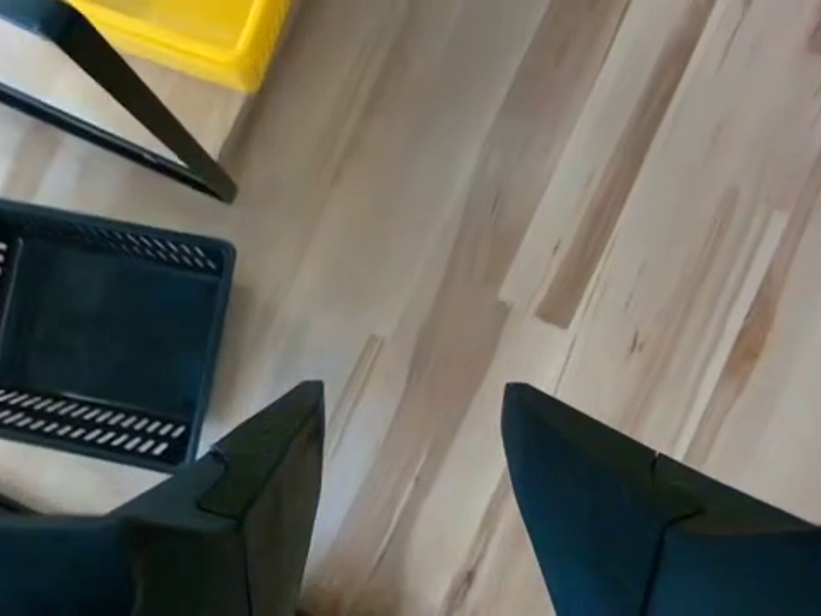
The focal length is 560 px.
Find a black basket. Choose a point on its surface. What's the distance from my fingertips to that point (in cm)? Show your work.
Where the fingertips would meet: pixel (424, 410), depth: about 11.0 cm
Black basket: pixel (62, 325), depth: about 31.8 cm
Forward = object depth - fingertip depth = 31.8 - 11.0 = 20.8 cm
Right of the fingertips: about -19.0 cm
Down from the fingertips: about -1.2 cm
Straight-line distance = sqrt(forward^2 + right^2 + down^2) = sqrt(20.8^2 + (-19.0)^2 + (-1.2)^2) = 28.2 cm
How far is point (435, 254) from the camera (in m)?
0.318
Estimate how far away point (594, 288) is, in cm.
31.6
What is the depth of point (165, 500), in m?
0.061
